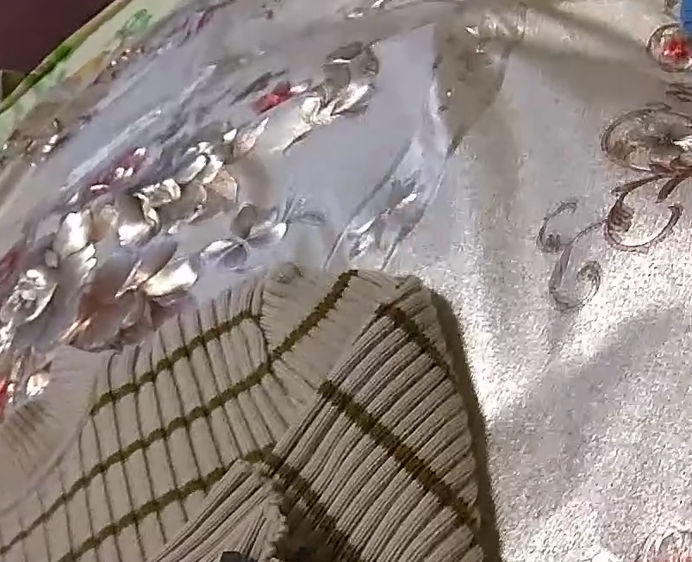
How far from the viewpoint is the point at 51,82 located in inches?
37.86

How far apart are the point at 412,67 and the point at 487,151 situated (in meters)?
0.09

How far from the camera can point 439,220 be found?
8.95 inches

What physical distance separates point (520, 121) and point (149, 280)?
0.19 metres

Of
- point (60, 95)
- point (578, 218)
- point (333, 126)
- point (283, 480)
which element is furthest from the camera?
point (60, 95)

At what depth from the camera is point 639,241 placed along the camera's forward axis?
0.17 metres

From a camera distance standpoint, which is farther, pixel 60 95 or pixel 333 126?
pixel 60 95

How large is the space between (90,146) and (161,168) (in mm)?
188

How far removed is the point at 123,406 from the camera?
0.779 ft

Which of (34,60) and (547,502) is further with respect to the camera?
(34,60)

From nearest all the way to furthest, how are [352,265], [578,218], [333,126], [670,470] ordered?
[670,470] → [578,218] → [352,265] → [333,126]

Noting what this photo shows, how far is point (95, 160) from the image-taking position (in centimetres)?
49.5

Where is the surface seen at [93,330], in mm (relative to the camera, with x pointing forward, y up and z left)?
(313, -23, 129)

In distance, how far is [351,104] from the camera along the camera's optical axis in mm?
320

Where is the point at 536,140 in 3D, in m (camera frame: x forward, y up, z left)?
(0.225, 0.053, -0.069)

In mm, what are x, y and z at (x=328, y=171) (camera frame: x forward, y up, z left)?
(291, 50, 7)

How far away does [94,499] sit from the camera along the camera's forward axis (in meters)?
0.21

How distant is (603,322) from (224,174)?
23.1cm

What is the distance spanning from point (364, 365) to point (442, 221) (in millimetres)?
73

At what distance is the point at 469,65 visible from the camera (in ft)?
0.90

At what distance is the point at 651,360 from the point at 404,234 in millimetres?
105

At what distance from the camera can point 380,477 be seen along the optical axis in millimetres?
159

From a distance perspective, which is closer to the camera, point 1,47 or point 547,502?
point 547,502
